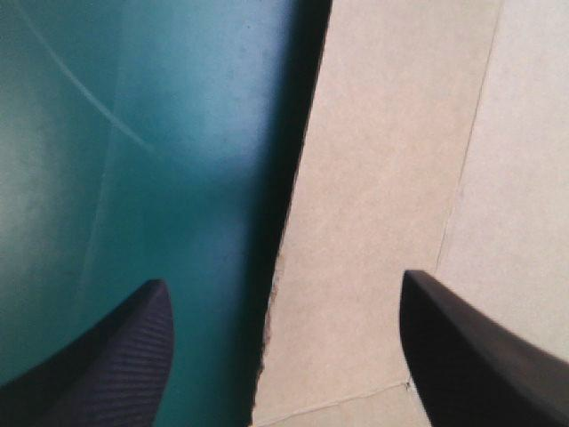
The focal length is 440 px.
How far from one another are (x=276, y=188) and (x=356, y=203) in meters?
0.037

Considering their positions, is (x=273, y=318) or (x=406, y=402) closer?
(x=273, y=318)

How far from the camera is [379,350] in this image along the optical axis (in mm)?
224

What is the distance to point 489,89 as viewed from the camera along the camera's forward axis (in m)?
0.220

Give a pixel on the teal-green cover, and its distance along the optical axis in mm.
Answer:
(134, 178), 184 mm

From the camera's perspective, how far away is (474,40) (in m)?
0.214

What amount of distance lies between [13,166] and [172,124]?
2.45 inches

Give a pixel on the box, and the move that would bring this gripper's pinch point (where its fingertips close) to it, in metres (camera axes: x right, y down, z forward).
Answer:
(382, 223), offset (0.047, -0.016, 0.088)

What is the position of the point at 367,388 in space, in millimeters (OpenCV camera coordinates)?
(44, 101, 226)

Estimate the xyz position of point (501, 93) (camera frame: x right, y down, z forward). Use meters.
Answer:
(0.111, -0.049, 0.222)

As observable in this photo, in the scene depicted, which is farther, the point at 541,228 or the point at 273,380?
the point at 541,228

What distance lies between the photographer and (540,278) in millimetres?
248

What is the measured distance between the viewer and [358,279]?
0.681 feet

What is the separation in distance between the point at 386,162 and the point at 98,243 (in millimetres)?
131

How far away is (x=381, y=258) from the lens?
8.36 inches

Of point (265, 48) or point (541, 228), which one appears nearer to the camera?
point (265, 48)

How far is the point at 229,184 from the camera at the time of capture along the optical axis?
0.194 meters

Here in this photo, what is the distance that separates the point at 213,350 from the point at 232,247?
1.95 inches

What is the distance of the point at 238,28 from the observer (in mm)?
185
